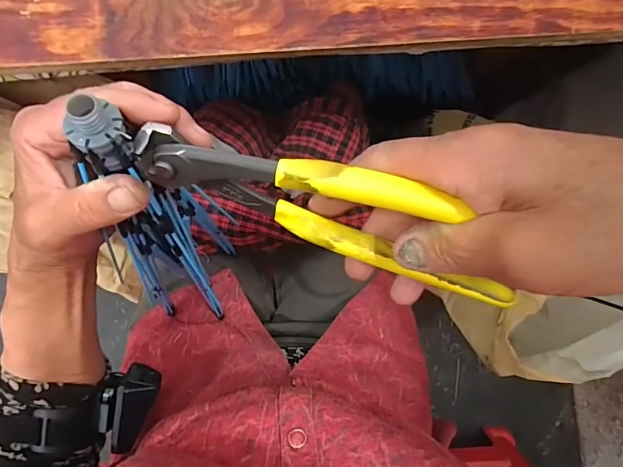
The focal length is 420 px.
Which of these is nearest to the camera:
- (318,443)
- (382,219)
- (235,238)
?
(382,219)

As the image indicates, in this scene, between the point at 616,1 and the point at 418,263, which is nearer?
the point at 418,263

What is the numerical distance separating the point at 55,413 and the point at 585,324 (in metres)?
0.612

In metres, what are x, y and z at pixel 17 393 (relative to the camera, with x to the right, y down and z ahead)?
(-0.201, 0.109, 0.287)

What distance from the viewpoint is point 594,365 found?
0.436 metres

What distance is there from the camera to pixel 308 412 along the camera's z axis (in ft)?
0.968

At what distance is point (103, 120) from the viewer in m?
0.178

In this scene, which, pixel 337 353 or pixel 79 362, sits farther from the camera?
pixel 337 353

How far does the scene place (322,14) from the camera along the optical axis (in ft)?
1.089

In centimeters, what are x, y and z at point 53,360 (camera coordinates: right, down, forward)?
(-17.7, 8.8, 29.0)

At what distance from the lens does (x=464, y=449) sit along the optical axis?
103.8cm

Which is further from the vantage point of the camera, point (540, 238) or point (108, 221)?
point (108, 221)

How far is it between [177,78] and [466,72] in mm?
612

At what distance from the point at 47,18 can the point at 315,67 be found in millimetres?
617

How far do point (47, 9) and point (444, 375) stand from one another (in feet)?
3.615

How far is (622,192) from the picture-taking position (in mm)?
132

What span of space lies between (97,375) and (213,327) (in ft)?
0.560

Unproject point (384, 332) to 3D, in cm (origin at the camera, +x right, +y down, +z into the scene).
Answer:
(8.5, 11.6, 49.6)

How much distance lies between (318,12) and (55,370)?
328 mm

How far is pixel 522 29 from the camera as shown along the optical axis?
34.9 cm

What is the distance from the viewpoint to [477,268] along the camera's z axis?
16.1 centimetres

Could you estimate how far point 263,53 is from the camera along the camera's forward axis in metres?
0.332

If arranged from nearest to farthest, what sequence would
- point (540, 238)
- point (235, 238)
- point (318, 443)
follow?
1. point (540, 238)
2. point (318, 443)
3. point (235, 238)
